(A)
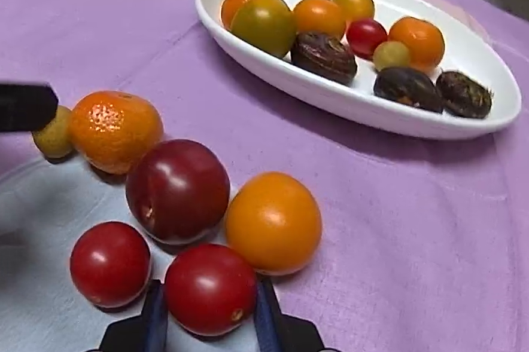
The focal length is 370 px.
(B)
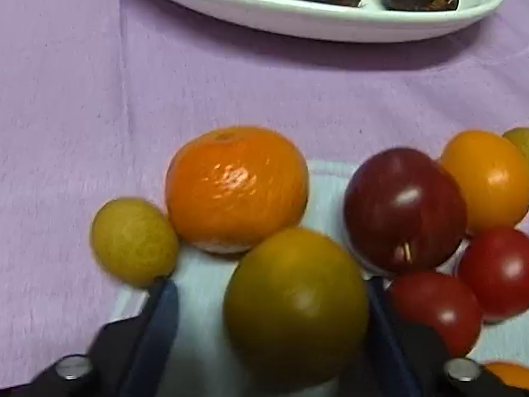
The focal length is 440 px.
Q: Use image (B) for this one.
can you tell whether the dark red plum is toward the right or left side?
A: right
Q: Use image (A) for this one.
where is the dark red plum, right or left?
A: left
